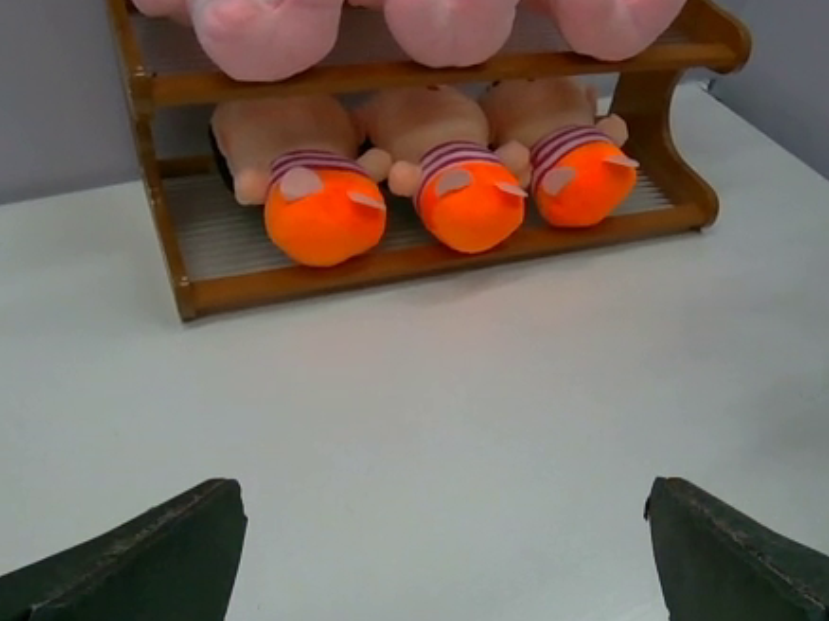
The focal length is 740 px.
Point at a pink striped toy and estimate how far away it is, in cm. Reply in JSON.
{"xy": [262, 4], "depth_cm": 42.9}
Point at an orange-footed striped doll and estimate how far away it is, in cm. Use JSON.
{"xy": [290, 150], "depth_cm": 54.5}
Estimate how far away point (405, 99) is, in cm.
58.6
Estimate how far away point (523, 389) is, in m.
0.549
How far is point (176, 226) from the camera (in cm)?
60.2
